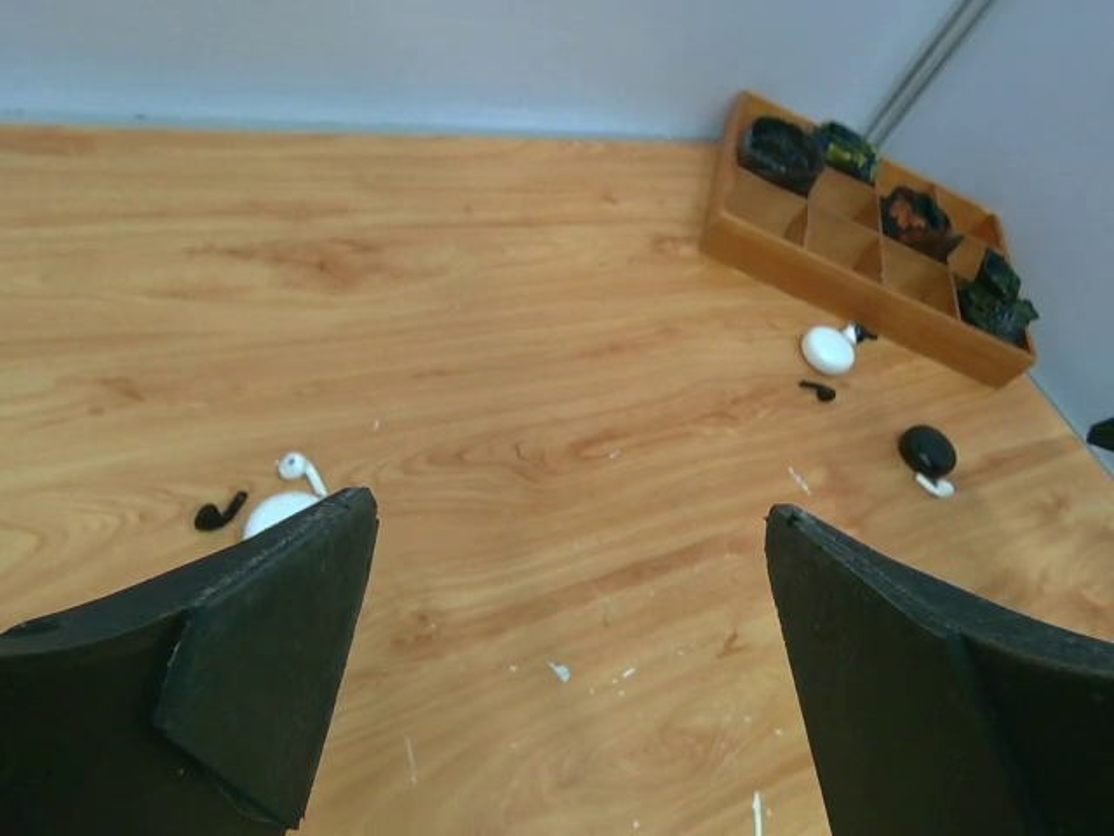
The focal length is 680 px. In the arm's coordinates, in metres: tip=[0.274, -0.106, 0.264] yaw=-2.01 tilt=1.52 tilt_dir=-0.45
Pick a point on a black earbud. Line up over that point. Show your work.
Black earbud: at (211, 518)
Spot straight below the gripper: (417, 745)
Offset right in the image ≈ -0.128 m
Offset up in the image ≈ 0.099 m
Image right, in the arm's axes = (cos(yaw), sin(yaw)) = (cos(-2.01), sin(-2.01)) = (-0.425, -0.905)
Image up, in the arm's axes = (-sin(yaw), cos(yaw)) = (0.905, -0.425)
Move = offset right × image right + offset up × image up = -0.128 × (-0.425, -0.905) + 0.099 × (0.905, -0.425) = (0.144, 0.074) m
Goal = tip + move = (0.274, -0.106) + (0.144, 0.074) = (0.418, -0.032) m
Distance to move = √(0.144² + 0.074²) = 0.162 m
Lined up before the move (within 0.02 m)? 0.162 ≥ 0.02, so no
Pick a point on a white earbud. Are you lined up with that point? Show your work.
White earbud: at (296, 465)
Spot straight below the gripper: (417, 745)
Offset right in the image ≈ -0.094 m
Offset up in the image ≈ 0.141 m
Image right, in the arm's axes = (cos(yaw), sin(yaw)) = (cos(-2.01), sin(-2.01)) = (-0.425, -0.905)
Image up, in the arm's axes = (-sin(yaw), cos(yaw)) = (0.905, -0.425)
Move = offset right × image right + offset up × image up = -0.094 × (-0.425, -0.905) + 0.141 × (0.905, -0.425) = (0.168, 0.025) m
Goal = tip + move = (0.274, -0.106) + (0.168, 0.025) = (0.442, -0.081) m
Distance to move = √(0.168² + 0.025²) = 0.170 m
Lined up (within 0.02 m)? 0.170 ≥ 0.02, so no
